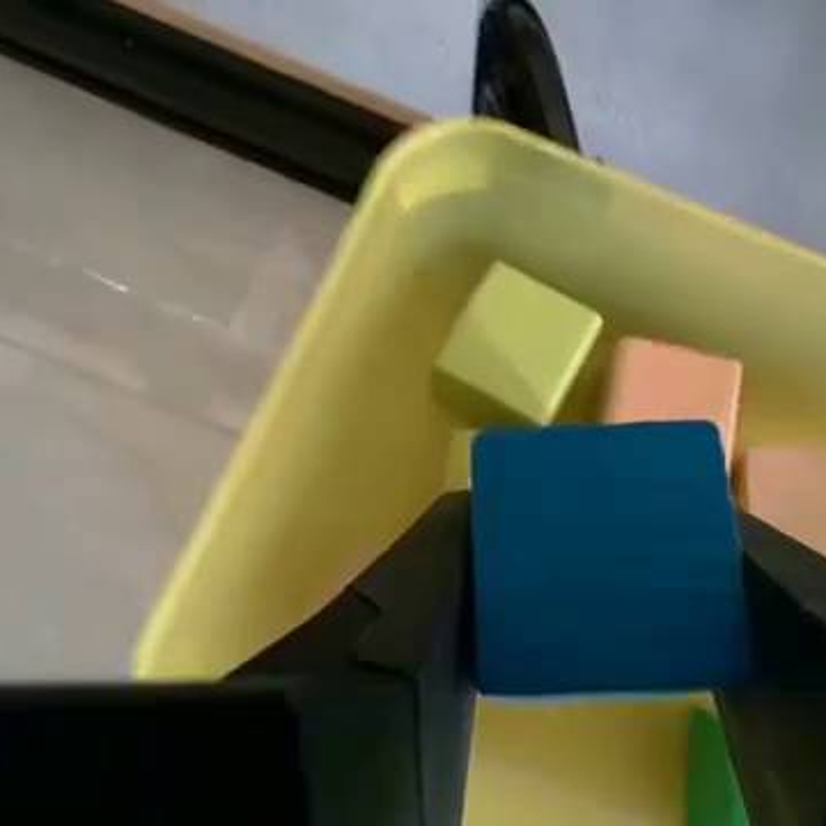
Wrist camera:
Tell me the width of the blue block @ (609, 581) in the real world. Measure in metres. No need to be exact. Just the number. 0.03
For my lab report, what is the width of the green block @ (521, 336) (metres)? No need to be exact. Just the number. 0.03
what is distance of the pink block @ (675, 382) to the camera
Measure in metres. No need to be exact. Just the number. 0.17
